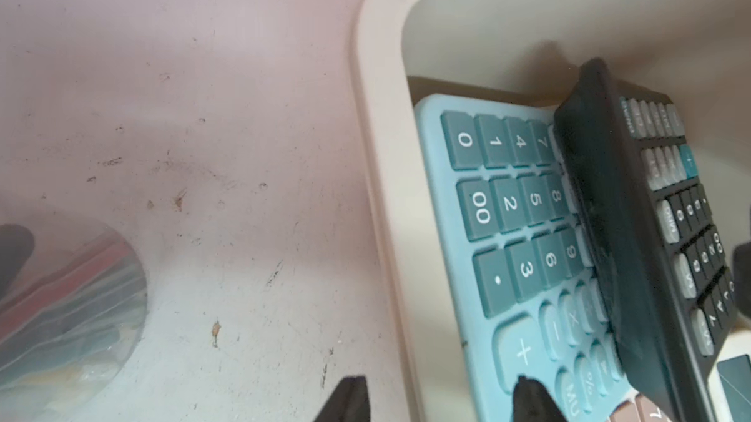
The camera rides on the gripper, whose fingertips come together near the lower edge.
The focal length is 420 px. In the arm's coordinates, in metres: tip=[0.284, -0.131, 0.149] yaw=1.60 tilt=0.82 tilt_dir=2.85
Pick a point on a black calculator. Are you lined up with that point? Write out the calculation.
Black calculator: pixel (640, 253)
Where the gripper would land, going straight down: (436, 403)
Gap right in the image ~ 0.077 m
Gap up in the image ~ 0.035 m
Image right, in the arm's axes = (cos(yaw), sin(yaw)) = (cos(1.60), sin(1.60)) = (-0.029, 1.000)
Image up, in the arm's axes = (-sin(yaw), cos(yaw)) = (-1.000, -0.029)
Move = gap right * image right + gap up * image up = 0.077 * (-0.029, 1.000) + 0.035 * (-1.000, -0.029) = (-0.037, 0.076) m
Goal = tip + move = (0.284, -0.131) + (-0.037, 0.076) = (0.247, -0.055) m
Length of the move = sqrt((-0.037)**2 + 0.076**2) = 0.085 m
Lined up (within 0.02 m)? 0.085 >= 0.02, so no
